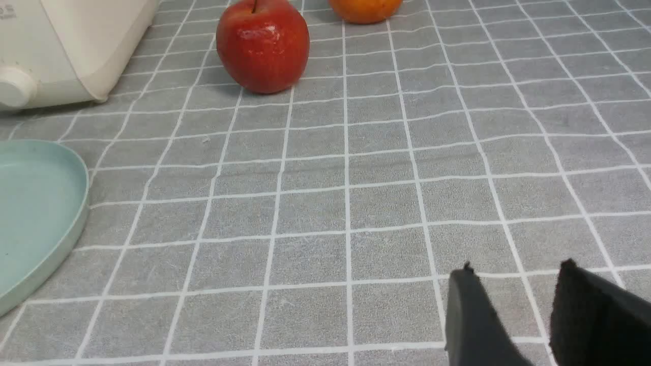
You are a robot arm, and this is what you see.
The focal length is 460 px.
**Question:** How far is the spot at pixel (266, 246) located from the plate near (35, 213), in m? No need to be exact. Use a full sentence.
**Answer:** The spot at pixel (266, 246) and the plate near (35, 213) sit about 0.18 m from each other.

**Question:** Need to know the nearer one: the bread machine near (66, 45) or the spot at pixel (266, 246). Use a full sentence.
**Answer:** Checking the bread machine near (66, 45) against the spot at pixel (266, 246), the one with less depth is the spot at pixel (266, 246).

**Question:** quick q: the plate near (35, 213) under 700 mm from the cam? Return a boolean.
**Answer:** True

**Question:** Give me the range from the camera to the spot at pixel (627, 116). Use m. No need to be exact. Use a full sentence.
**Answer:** The spot at pixel (627, 116) is at a depth of 0.35 m.

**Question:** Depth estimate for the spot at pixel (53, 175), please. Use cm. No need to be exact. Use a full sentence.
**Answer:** The range from the camera to the spot at pixel (53, 175) is 36 cm.

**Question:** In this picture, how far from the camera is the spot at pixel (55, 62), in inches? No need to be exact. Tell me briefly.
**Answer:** The depth of the spot at pixel (55, 62) is 15 in.

